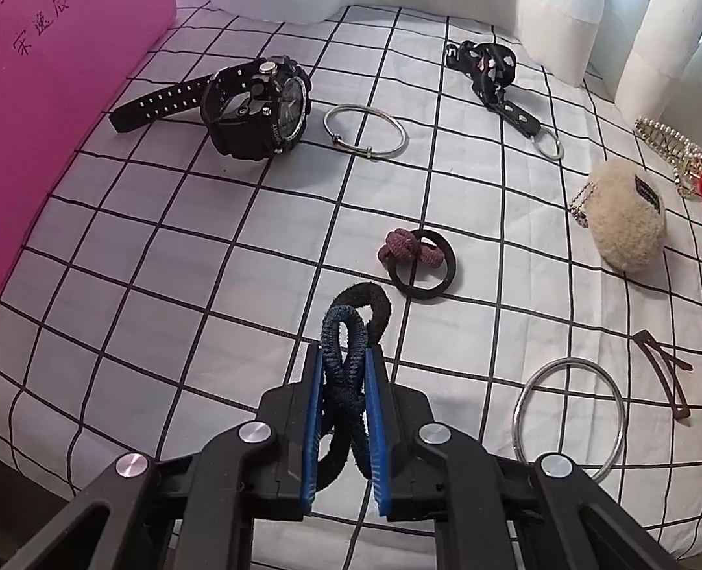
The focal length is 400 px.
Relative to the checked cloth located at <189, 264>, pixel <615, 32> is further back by 6.5 cm.
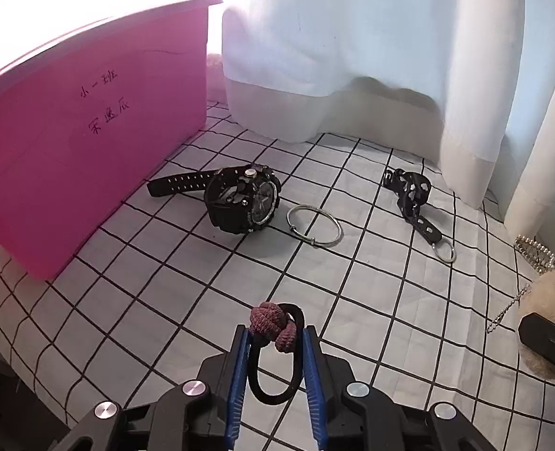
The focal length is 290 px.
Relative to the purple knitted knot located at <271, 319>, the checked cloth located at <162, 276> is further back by 10.6 cm.
